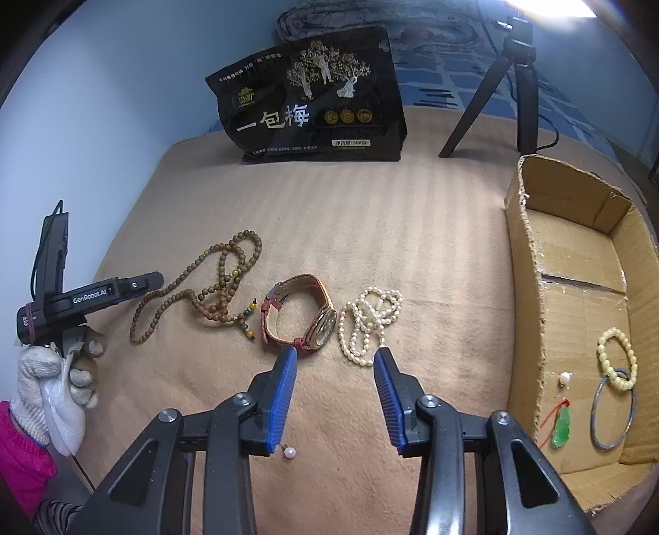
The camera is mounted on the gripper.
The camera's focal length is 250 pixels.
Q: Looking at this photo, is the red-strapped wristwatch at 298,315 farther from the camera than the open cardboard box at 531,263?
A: yes
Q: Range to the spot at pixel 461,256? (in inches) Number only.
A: 7.6
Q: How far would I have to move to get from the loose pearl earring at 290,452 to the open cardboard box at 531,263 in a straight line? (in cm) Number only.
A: 20.2
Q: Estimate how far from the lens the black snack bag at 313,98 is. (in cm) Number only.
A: 23.3
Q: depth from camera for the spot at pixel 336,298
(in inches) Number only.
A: 8.0
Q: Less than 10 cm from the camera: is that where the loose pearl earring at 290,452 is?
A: no
